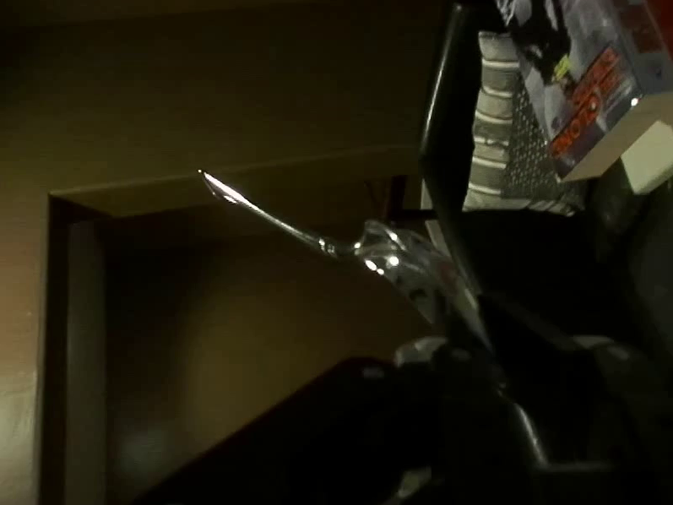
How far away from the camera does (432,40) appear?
7.292 ft

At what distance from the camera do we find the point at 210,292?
3.61 m

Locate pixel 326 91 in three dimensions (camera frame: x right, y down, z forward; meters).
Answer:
(-0.033, -0.554, 2.134)

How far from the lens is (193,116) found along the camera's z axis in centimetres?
210.1

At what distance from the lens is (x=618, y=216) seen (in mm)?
1623

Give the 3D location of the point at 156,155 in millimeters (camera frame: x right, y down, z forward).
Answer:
(-582, -314, 2043)

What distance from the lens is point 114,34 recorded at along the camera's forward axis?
2258mm

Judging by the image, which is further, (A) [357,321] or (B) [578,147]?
(A) [357,321]

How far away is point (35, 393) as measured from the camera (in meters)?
1.74

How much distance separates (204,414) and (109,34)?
1966mm

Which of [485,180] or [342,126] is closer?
[485,180]

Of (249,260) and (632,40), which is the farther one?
(249,260)

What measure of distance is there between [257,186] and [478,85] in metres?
0.79

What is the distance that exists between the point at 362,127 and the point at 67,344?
3.808 feet

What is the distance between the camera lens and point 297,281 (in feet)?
11.91

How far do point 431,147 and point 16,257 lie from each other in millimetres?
1328

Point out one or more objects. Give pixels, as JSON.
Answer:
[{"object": "silver spoon", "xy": [389, 258]}]

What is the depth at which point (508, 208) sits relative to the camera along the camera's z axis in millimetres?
1845
